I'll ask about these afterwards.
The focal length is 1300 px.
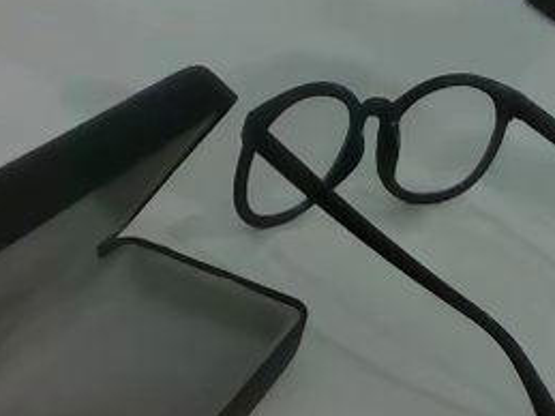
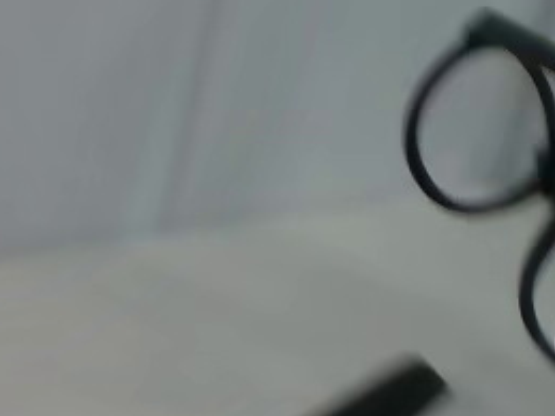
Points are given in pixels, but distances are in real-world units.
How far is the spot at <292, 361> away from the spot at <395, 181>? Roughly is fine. Looks like 32 cm.
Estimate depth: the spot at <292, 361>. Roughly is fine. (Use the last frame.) Depth: 56 cm.
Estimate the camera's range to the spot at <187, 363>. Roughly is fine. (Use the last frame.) I'd say 53 cm.
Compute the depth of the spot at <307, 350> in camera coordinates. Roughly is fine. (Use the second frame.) About 57 cm from the camera.
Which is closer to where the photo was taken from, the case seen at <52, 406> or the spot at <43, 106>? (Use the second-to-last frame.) That's the case seen at <52, 406>.
